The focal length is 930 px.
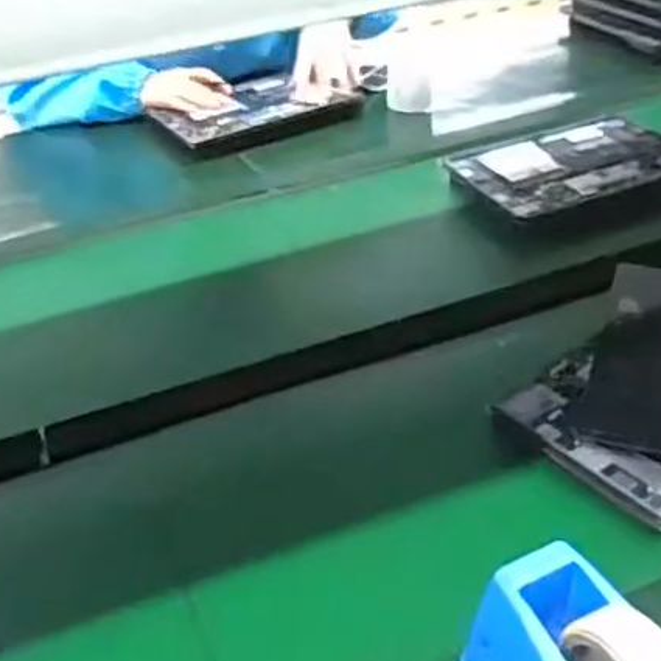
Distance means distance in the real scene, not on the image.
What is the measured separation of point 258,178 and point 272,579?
1.990ft

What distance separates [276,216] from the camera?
105.8 centimetres

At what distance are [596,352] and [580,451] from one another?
0.120 metres

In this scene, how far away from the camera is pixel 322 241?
1051 millimetres

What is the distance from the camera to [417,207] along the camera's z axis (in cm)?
108.7

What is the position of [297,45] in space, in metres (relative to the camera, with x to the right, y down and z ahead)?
(-0.046, -0.403, 1.319)

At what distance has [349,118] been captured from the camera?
1.258 m

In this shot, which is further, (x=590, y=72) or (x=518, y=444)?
(x=590, y=72)

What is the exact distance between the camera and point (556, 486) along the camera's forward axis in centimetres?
67.5

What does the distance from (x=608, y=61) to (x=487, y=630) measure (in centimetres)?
118.3

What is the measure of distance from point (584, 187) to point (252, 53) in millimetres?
568

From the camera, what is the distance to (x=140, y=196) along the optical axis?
4.051 feet

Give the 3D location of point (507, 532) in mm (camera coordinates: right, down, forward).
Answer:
(125, 143, 658)

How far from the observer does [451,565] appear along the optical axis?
65.0cm

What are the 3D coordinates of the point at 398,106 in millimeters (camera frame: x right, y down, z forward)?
(92, -302, 1256)

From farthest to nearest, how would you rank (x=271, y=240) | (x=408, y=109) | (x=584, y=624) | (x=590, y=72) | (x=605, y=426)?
(x=590, y=72), (x=408, y=109), (x=271, y=240), (x=605, y=426), (x=584, y=624)

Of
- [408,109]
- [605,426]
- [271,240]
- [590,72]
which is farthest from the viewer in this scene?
[590,72]

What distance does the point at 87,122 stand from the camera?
131.3cm

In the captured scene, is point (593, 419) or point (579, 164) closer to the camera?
point (593, 419)

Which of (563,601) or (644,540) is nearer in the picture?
(563,601)

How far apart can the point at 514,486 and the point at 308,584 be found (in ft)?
0.546

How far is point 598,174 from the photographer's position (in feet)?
3.441

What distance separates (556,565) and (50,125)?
3.441ft
